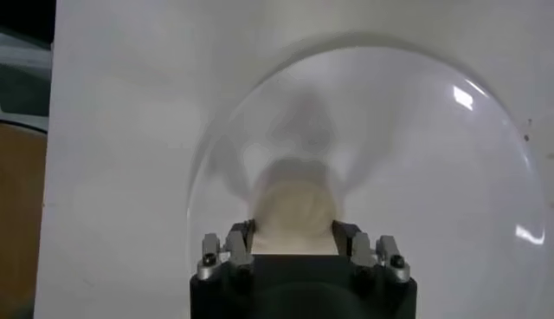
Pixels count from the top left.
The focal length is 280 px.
distance from camera to pixel 432,47?
about 26.8 cm
Camera-to-plate at 415,156 range?
about 26.2 cm
Under 10 cm from the camera, pixel 100,97?
nope
What's the depth to pixel 264,145?
about 24.2 cm
Depth estimate for pixel 519,128, please.
about 27.6 cm
camera to pixel 473,225 distance pls
about 26.8 cm
